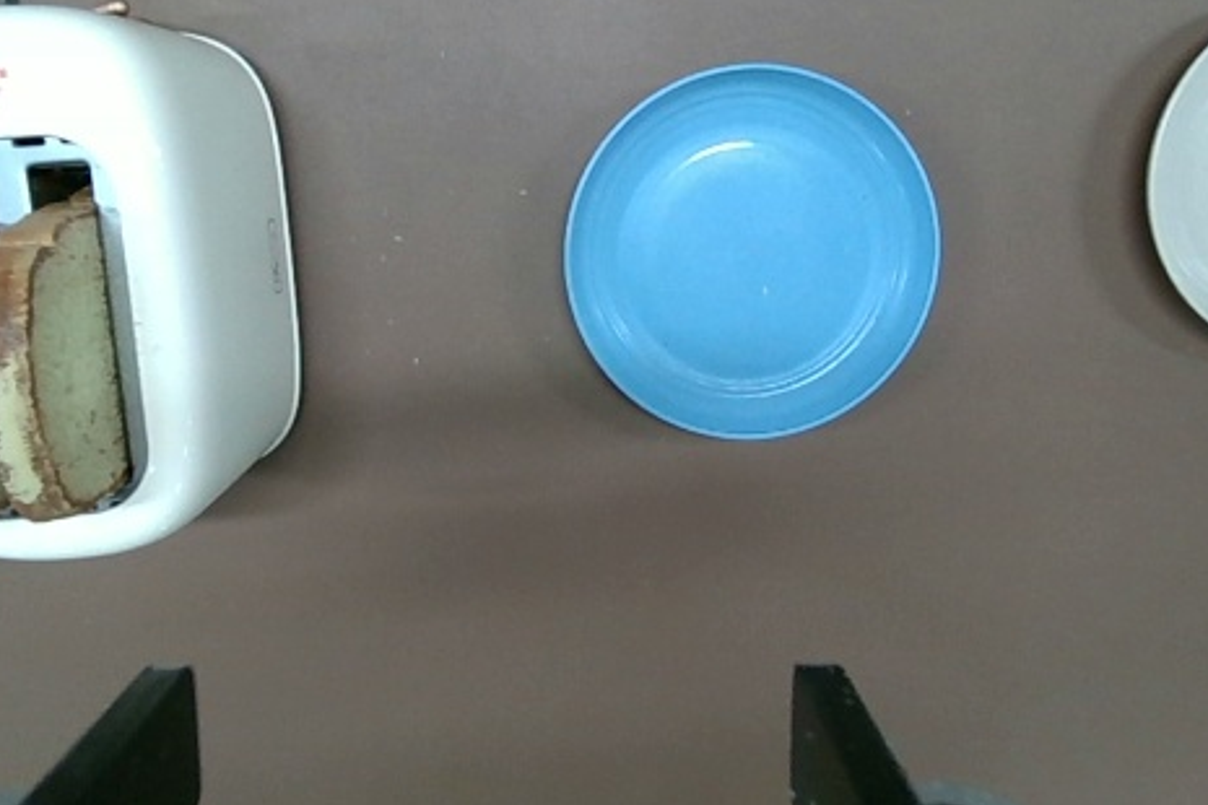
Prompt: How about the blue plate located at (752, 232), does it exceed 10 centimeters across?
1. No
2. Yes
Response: 2.

